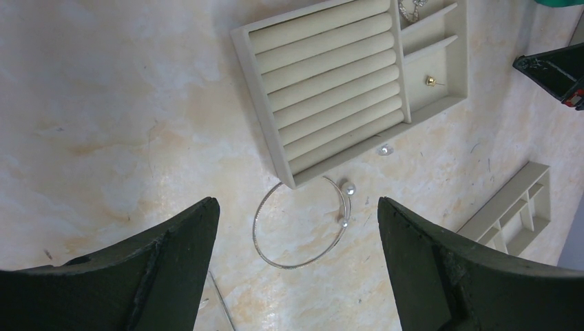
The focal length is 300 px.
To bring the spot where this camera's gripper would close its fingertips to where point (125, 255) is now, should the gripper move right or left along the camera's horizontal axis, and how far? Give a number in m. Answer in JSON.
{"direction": "left", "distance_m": 0.045}

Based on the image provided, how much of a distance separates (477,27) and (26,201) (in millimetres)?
453

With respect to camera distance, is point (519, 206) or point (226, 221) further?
point (519, 206)

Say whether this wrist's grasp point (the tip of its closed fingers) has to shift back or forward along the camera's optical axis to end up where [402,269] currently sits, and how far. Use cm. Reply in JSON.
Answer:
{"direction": "back", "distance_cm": 3.6}

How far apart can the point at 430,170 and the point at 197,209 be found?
1.079 ft

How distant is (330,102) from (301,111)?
3.0cm

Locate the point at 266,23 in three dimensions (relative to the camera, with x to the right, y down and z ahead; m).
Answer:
(-0.022, -0.100, 0.209)

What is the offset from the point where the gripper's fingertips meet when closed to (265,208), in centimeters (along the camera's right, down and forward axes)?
(-3.0, 2.1, 13.3)

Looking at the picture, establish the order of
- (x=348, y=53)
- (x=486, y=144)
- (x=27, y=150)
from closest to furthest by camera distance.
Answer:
(x=27, y=150) → (x=348, y=53) → (x=486, y=144)

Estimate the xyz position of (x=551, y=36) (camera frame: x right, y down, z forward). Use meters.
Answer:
(0.355, -0.180, 0.409)

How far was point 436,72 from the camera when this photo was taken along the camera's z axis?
32.7 centimetres

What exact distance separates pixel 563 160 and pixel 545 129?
0.121 m

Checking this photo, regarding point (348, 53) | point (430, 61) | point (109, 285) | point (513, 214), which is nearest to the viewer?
point (109, 285)

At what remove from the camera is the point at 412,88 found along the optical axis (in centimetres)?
31.7

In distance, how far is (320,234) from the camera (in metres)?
0.323

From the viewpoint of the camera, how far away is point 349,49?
25.5 cm

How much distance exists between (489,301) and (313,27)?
0.221m

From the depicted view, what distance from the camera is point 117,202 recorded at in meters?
0.221

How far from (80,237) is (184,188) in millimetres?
80

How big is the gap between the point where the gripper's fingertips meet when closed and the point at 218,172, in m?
0.121

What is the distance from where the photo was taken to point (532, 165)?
0.476 metres

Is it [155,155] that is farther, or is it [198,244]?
[155,155]

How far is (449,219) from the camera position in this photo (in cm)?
42.8

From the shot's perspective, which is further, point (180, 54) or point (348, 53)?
point (348, 53)

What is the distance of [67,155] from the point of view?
0.199 m

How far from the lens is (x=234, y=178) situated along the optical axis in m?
0.259

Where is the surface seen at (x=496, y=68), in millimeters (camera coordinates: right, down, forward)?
(256, -124, 377)
